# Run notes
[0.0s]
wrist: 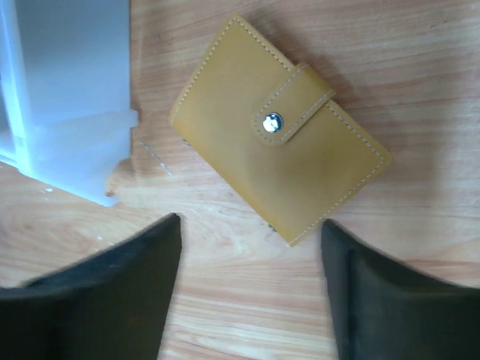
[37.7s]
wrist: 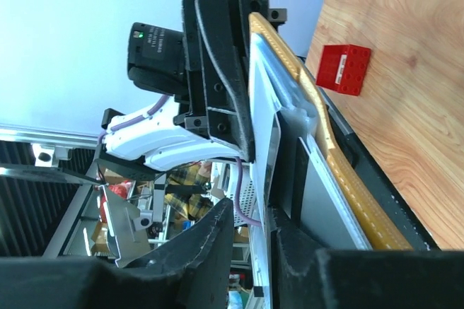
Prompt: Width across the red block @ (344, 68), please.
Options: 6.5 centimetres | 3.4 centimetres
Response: 6.5 centimetres

